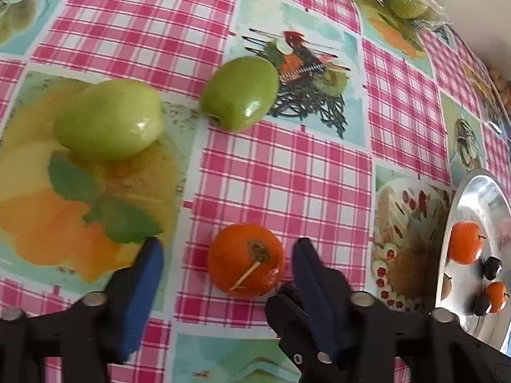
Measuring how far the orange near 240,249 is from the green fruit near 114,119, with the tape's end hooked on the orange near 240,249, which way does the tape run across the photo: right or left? left
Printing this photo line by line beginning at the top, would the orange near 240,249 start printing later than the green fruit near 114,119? yes
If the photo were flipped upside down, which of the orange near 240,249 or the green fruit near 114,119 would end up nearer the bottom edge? the green fruit
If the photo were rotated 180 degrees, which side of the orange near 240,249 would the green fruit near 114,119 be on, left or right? right
